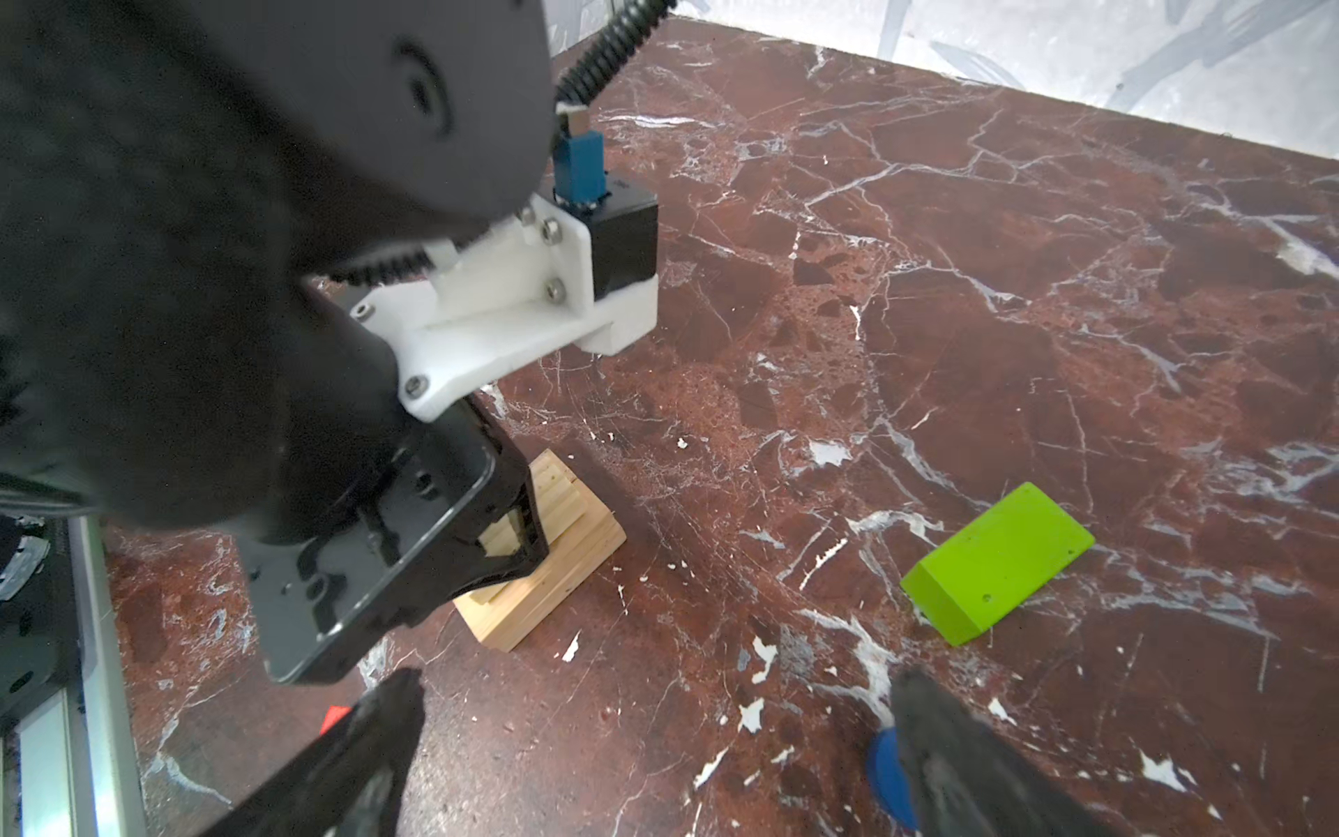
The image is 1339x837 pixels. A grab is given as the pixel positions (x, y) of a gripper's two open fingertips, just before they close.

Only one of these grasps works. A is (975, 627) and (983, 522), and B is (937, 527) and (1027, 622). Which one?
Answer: B

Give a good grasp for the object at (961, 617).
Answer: [[933, 519], [1039, 627]]

